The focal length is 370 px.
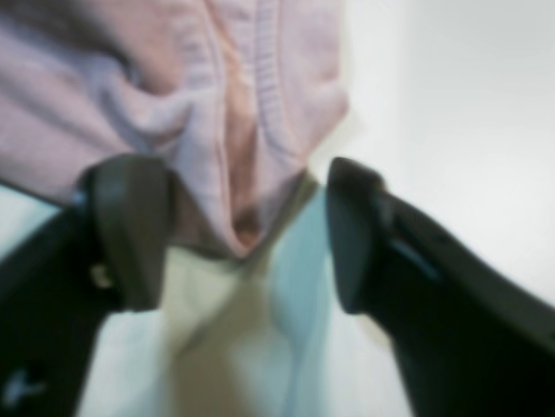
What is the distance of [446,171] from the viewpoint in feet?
0.398

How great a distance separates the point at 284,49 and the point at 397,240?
0.066m

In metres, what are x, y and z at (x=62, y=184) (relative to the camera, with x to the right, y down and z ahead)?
(-0.061, -0.007, 0.100)

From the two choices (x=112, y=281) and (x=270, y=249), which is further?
(x=270, y=249)

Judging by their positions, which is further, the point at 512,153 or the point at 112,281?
the point at 512,153

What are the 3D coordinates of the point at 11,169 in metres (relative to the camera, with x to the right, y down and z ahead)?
(-0.076, -0.011, 0.098)

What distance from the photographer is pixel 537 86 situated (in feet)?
0.417

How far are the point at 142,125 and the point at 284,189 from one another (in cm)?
4.3

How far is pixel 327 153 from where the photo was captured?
0.370 ft

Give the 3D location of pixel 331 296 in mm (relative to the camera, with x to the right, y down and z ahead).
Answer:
(16, 27, 115)

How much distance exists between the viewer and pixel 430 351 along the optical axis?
73 mm

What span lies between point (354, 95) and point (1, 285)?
0.350 feet

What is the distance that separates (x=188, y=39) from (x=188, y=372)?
0.096 m

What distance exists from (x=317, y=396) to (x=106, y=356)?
0.211 ft

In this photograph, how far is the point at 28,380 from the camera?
62 mm

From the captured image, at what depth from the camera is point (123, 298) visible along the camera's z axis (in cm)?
8.6

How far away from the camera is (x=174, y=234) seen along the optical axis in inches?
4.05

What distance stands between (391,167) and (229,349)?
0.075 m

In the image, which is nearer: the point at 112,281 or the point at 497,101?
the point at 112,281

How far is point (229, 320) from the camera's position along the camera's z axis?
0.362 ft

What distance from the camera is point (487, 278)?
0.067 meters
